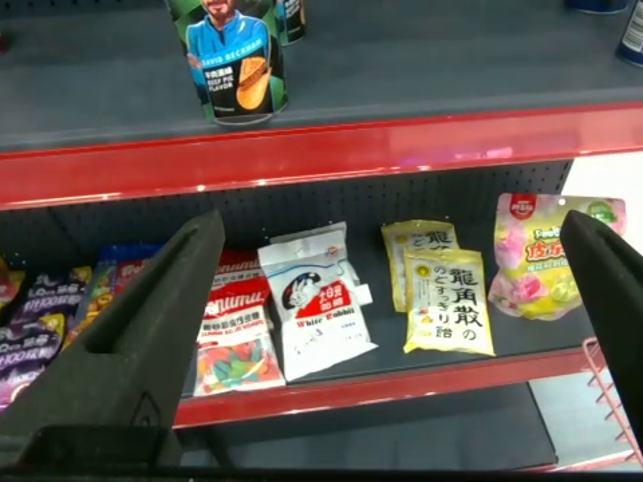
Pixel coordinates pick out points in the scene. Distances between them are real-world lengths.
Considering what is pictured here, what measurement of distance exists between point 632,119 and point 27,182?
471 mm

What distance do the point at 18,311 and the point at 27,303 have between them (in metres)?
0.02

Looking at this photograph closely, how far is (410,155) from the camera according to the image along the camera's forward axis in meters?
0.34

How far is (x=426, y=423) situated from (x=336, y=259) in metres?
0.49

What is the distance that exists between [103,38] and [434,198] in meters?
0.56

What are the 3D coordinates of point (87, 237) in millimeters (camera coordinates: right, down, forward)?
(-401, -5, 803)

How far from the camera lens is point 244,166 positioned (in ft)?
1.10

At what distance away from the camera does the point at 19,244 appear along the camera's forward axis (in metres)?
0.80

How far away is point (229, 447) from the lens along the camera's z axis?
0.99 m

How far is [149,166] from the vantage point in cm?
33.6

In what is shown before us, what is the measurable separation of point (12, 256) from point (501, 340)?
0.84 meters

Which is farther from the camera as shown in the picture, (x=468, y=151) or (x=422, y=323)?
(x=422, y=323)

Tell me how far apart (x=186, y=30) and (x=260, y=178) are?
0.11 metres

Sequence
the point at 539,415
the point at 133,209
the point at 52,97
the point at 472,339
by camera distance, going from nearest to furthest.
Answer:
the point at 52,97, the point at 472,339, the point at 133,209, the point at 539,415

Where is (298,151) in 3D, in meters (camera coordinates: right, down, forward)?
(-0.016, -0.066, 0.335)

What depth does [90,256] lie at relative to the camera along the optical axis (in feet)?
2.71

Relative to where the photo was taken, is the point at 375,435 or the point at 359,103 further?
the point at 375,435

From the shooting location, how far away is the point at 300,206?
2.613 feet

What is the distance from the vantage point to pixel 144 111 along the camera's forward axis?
35.9cm

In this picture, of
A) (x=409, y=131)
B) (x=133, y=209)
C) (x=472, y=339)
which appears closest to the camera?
(x=409, y=131)

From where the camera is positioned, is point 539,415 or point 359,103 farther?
point 539,415

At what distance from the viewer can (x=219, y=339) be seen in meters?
0.67

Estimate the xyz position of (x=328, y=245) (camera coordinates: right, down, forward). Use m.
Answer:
(0.016, 0.009, 0.744)
